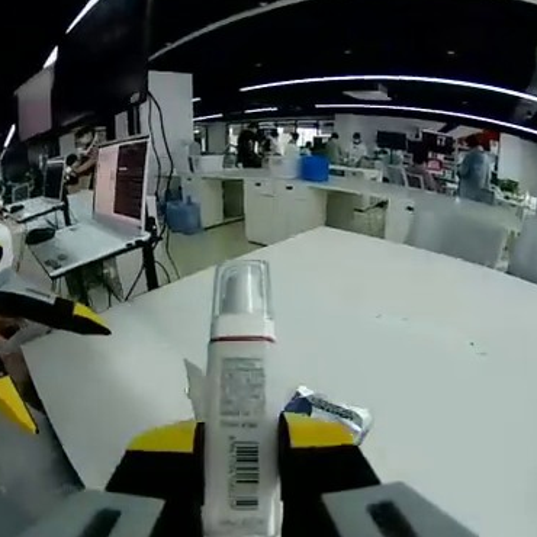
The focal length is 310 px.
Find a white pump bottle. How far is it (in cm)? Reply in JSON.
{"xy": [243, 362], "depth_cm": 11.1}
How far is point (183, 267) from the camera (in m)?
2.768
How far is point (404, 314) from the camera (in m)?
0.591
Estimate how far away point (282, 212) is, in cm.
292.1
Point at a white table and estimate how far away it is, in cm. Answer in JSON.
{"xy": [437, 356], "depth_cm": 45.3}
